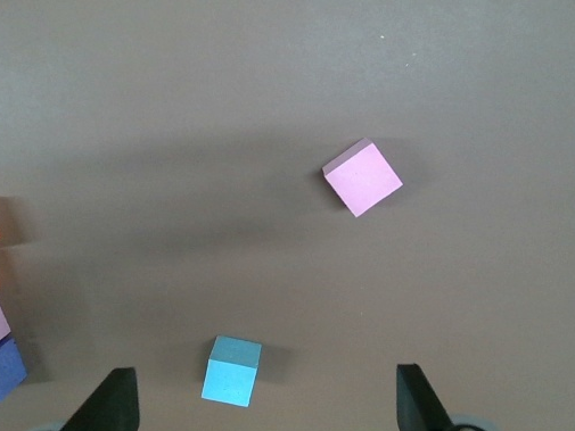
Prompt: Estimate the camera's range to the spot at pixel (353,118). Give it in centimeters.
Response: Around 51.8 centimeters

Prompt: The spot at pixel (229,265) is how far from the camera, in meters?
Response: Around 0.575 meters

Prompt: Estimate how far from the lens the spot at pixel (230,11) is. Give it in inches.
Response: Around 19.4 inches

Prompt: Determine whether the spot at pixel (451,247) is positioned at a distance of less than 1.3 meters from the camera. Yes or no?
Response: Yes

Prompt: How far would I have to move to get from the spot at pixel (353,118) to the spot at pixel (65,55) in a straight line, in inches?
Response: Around 13.6 inches

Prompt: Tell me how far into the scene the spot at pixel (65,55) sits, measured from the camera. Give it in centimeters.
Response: Around 51.4 centimeters

